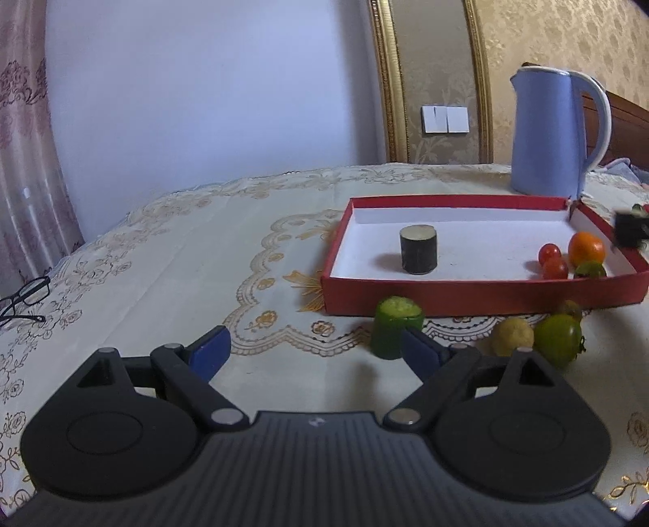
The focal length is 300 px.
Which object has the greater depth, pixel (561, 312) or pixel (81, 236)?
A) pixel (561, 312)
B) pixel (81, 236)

B) pixel (81, 236)

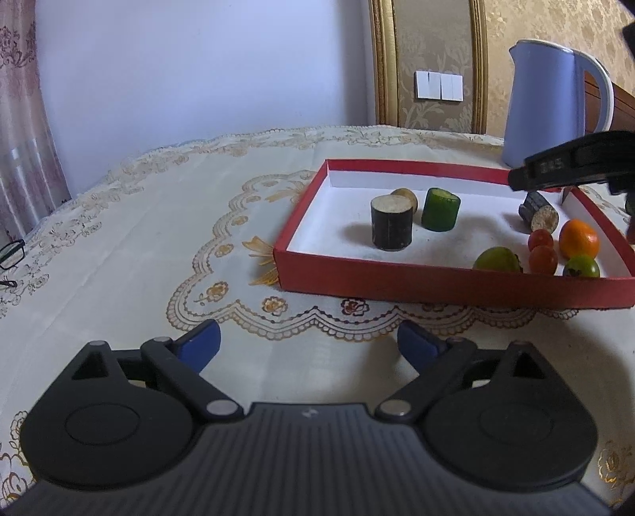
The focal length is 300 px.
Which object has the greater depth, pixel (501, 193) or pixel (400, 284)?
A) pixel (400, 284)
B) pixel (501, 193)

B) pixel (501, 193)

